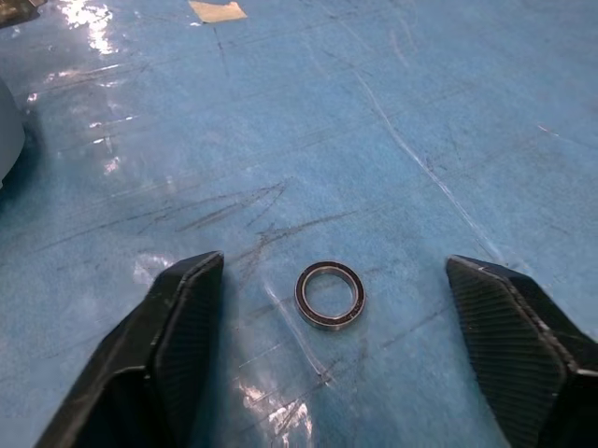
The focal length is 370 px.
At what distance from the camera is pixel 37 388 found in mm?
90

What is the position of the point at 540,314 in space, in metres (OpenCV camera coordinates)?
(0.046, 0.016, 0.068)

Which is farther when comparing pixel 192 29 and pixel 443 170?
pixel 192 29

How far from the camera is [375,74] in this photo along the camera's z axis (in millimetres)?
172

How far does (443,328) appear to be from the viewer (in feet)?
0.343

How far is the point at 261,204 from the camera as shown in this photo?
126 mm

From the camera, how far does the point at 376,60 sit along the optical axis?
178 millimetres

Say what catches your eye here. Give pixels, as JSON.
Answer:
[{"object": "tiny washer ring", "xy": [329, 294]}]

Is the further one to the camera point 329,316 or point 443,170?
point 443,170

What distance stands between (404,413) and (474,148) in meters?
0.107

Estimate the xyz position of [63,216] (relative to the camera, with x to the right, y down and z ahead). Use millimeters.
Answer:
(-75, -3, 119)

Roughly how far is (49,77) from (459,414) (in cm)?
19.7

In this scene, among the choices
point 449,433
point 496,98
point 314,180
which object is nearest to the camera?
point 449,433

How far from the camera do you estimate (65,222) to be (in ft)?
0.386

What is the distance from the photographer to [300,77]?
16.7 centimetres

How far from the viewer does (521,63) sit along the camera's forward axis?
0.614 ft

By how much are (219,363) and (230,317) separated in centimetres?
1.3

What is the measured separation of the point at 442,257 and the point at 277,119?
8.3 cm
